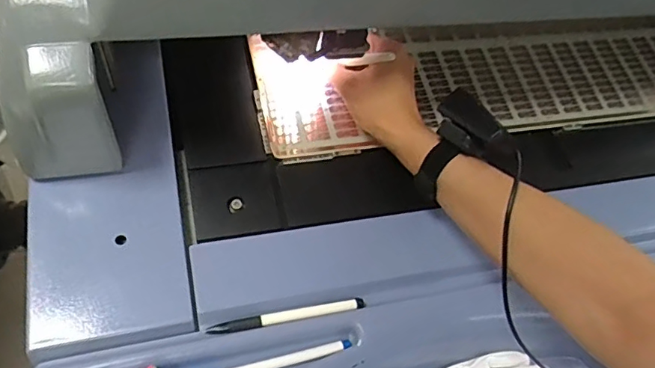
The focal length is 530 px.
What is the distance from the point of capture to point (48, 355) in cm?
40.4

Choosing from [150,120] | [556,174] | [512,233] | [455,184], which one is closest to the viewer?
[512,233]

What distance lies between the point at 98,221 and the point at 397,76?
0.29 m

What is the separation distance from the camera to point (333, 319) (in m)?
0.45

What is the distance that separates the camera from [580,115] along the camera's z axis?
0.60 metres

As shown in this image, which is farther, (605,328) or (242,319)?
(242,319)

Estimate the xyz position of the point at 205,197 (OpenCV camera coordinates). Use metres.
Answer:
(-0.112, 0.013, 0.486)

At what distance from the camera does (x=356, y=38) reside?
0.47 meters

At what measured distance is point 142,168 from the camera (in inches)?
18.78

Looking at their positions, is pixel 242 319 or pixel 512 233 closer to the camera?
pixel 512 233

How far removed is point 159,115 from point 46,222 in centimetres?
13.9

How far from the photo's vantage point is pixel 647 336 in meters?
0.32

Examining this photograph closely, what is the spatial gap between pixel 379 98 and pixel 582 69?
28.2cm

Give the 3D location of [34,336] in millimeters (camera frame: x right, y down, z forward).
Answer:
(-225, 117, 407)

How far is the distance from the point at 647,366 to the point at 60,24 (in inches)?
17.15

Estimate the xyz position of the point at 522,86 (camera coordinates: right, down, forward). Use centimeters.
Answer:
(21.9, -11.0, 60.0)

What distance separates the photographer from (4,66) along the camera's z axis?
37.3 centimetres

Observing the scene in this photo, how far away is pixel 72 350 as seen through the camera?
0.41m

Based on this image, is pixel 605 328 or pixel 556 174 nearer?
pixel 605 328

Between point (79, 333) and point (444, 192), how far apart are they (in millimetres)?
316

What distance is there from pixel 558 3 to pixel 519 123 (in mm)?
138

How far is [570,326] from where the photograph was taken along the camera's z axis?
1.206 feet

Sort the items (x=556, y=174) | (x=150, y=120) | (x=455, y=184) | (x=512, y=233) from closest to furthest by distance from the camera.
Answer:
(x=512, y=233) < (x=455, y=184) < (x=150, y=120) < (x=556, y=174)
